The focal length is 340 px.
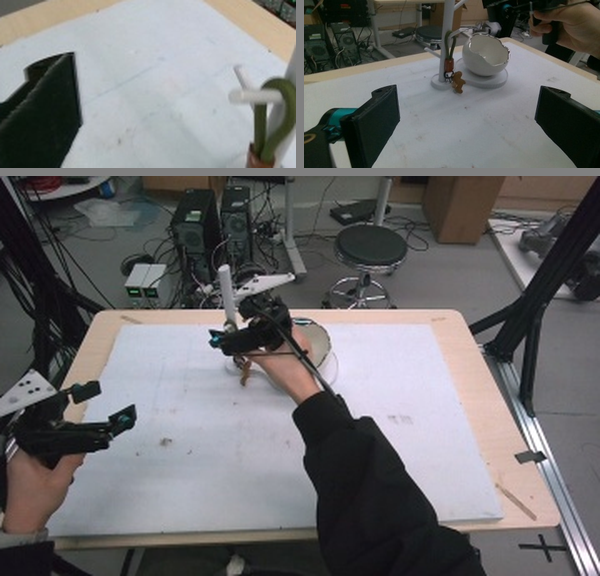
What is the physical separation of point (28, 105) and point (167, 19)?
0.386 meters

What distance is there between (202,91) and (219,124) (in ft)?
0.145

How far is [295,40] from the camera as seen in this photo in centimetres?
42.2

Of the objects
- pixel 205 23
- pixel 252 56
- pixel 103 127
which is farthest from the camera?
pixel 205 23

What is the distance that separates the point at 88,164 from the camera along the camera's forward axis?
314mm

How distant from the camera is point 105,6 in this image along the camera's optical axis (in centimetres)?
48.3

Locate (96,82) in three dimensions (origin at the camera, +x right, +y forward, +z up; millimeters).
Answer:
(-56, 377, 3)

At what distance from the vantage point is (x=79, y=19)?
450mm

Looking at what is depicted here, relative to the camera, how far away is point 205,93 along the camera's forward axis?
361 mm

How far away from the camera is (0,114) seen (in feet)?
0.229

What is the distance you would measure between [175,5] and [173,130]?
0.206 meters

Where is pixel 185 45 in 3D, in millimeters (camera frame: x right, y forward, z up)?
(48, 411, 48)

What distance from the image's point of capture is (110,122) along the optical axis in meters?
0.343

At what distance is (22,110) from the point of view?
7.2 centimetres

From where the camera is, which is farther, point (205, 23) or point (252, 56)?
point (205, 23)

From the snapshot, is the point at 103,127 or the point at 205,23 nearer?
the point at 103,127

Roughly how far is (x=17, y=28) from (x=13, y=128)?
1.398ft

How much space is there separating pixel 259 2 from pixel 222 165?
54.49 inches

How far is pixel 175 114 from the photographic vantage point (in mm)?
345

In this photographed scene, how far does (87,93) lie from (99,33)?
0.099 m

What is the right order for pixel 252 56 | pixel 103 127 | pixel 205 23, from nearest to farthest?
pixel 103 127
pixel 252 56
pixel 205 23

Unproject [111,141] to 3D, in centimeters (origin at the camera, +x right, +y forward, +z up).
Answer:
(-3.3, 32.9, -5.4)
